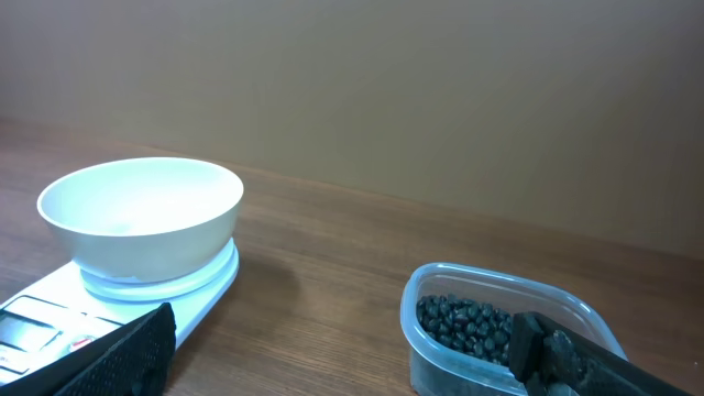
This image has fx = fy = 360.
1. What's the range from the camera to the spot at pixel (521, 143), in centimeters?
Close to 55.4 cm.
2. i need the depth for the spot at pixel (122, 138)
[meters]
It's 0.729 m away.
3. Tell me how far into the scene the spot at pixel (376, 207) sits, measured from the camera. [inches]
Roughly 23.3 in.
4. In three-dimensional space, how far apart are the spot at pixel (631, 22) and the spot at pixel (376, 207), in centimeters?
My estimate is 42.8 cm.
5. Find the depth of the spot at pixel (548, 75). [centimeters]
It's roughly 50.9 cm from the lens.
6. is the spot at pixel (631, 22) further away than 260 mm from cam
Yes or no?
yes
